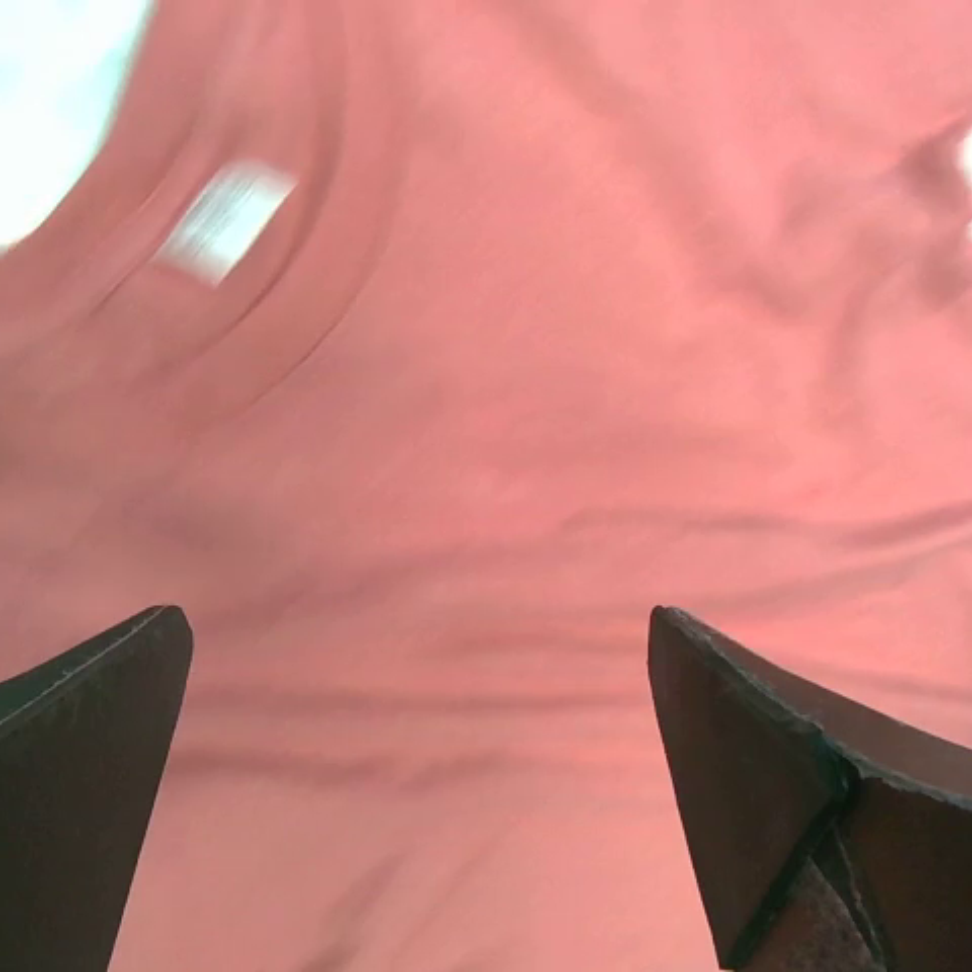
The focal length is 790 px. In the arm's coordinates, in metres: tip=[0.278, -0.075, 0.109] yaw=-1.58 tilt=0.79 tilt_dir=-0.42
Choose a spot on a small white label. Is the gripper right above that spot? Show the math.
Small white label: at (231, 211)
Going straight down, the gripper lands at: (301, 530)
Gap right in the picture ≈ -0.018 m
Gap up in the picture ≈ 0.093 m
Picture right, in the arm's axes = (cos(yaw), sin(yaw)) = (cos(-1.58), sin(-1.58)) = (-0.009, -1.000)
Picture up, in the arm's axes = (-sin(yaw), cos(yaw)) = (1.000, -0.009)
Move = gap right × picture right + gap up × picture up = -0.018 × (-0.009, -1.000) + 0.093 × (1.000, -0.009) = (0.093, 0.017) m
New position = tip + move = (0.278, -0.075) + (0.093, 0.017) = (0.371, -0.058) m
Distance to move = √(0.093² + 0.017²) = 0.095 m
Lined up (within 0.02 m)? 0.095 ≥ 0.02, so no
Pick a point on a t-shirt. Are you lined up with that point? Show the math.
T-shirt: at (614, 318)
Going straight down, the gripper lands at: (301, 530)
Gap right in the picture ≈ 0.111 m
Gap up in the picture ≈ 0.069 m
Picture right, in the arm's axes = (cos(yaw), sin(yaw)) = (cos(-1.58), sin(-1.58)) = (-0.009, -1.000)
Picture up, in the arm's axes = (-sin(yaw), cos(yaw)) = (1.000, -0.009)
Move = gap right × picture right + gap up × picture up = 0.111 × (-0.009, -1.000) + 0.069 × (1.000, -0.009) = (0.068, -0.112) m
New position = tip + move = (0.278, -0.075) + (0.068, -0.112) = (0.346, -0.187) m
Distance to move = √(0.068² + (-0.112)²) = 0.131 m
Lined up (within 0.02 m)? 0.131 ≥ 0.02, so no
